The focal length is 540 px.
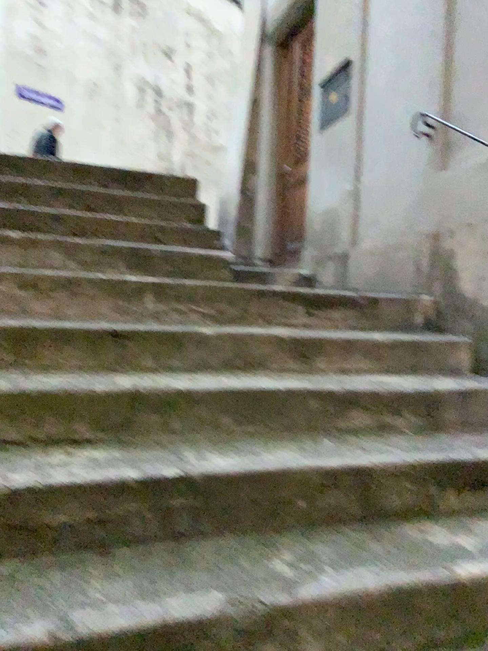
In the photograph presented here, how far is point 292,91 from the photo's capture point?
4.05 m

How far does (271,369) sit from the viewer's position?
74.0 inches

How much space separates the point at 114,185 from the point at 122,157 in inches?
24.4

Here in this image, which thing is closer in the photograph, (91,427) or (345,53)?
(91,427)

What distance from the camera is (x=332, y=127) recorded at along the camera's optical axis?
362cm

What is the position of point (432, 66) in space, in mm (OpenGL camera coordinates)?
(1002, 1336, -2865)

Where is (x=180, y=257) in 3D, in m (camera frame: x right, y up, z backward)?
(-0.29, 0.28, -2.46)

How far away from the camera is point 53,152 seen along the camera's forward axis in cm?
326

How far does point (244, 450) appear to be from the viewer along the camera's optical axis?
1505 millimetres

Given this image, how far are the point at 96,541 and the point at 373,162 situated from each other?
2748 mm

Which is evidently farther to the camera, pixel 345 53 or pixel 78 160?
pixel 345 53

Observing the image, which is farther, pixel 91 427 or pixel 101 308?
pixel 101 308

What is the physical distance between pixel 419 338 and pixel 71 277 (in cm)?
142

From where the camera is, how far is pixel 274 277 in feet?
8.04

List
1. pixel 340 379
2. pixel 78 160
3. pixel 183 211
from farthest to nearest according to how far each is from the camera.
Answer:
pixel 78 160 → pixel 183 211 → pixel 340 379

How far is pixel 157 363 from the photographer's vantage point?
1.72m

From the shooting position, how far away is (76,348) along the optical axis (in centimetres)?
171

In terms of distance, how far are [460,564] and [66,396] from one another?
114 centimetres

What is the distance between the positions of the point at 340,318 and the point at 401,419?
54cm

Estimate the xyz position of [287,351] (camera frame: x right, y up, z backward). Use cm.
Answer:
(16, -12, -199)

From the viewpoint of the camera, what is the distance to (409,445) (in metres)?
1.76

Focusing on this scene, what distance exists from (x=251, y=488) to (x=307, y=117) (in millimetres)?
3173

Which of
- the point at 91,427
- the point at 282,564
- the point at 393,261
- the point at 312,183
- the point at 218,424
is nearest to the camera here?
the point at 282,564
